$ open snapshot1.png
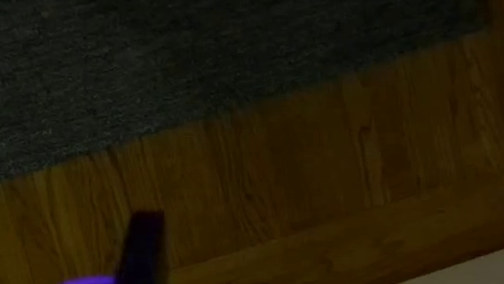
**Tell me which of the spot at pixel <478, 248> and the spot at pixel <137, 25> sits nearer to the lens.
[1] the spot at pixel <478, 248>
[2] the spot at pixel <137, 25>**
2

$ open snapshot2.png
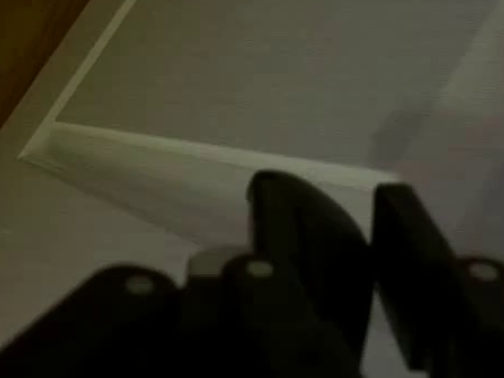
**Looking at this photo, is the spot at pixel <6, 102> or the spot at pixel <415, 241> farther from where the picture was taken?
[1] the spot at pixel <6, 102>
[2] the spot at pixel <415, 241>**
1

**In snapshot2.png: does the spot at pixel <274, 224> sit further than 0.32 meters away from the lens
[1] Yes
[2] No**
2

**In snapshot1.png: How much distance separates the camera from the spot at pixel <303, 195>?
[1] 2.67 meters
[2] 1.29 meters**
2

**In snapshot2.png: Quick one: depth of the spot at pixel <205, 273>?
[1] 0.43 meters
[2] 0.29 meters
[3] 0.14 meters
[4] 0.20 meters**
3

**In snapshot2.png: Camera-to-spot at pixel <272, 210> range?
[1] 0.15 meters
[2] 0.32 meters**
1

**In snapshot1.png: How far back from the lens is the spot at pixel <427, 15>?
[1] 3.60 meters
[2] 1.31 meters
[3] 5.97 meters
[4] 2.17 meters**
2

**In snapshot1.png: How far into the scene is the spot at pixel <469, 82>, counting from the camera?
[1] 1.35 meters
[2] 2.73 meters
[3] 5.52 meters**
1

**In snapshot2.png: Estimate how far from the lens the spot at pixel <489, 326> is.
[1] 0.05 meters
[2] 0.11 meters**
2

